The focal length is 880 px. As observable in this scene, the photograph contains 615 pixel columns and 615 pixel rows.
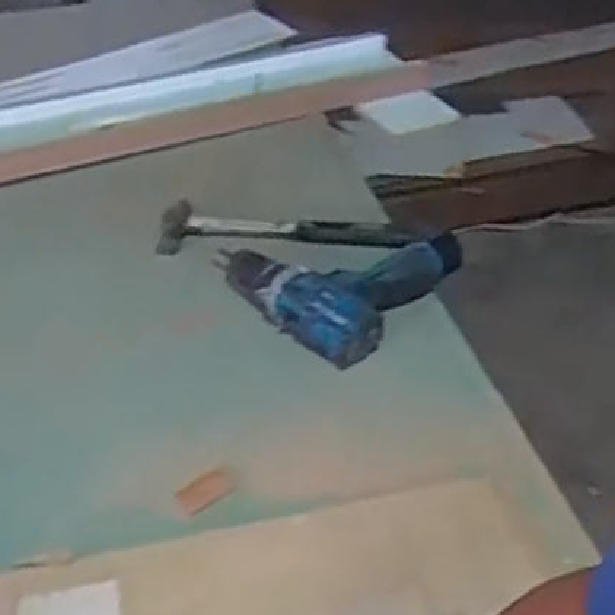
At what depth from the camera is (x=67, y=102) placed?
1.353m

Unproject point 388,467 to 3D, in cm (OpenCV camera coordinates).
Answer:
(7.2, 14.3, 78.8)

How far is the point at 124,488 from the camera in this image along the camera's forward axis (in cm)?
72.3

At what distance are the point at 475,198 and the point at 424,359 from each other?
5.786ft

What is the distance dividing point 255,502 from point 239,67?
0.880 meters

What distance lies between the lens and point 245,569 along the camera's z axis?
661 millimetres

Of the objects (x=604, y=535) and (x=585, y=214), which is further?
(x=585, y=214)

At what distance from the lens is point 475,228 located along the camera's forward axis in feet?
8.621

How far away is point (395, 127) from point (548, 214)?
1411 mm

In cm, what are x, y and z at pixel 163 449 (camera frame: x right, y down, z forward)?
(-12.4, 12.3, 75.0)

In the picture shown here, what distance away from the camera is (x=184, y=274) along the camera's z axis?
0.993 metres

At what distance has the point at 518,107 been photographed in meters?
2.727

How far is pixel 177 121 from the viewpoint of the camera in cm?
130.5

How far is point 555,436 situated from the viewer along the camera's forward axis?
6.244 feet

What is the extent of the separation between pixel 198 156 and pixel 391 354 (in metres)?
0.504

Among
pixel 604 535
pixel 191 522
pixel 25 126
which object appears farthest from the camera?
pixel 604 535

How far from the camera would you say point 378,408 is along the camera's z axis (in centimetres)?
82.3

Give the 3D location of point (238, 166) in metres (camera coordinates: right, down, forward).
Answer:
(-0.098, -0.199, 1.244)

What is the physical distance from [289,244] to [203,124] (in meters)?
0.375

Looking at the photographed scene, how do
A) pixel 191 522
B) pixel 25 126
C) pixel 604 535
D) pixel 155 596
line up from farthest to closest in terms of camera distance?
pixel 604 535 > pixel 25 126 > pixel 191 522 > pixel 155 596

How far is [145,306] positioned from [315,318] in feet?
0.802

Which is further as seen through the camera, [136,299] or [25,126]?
[25,126]

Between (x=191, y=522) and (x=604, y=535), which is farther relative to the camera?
(x=604, y=535)
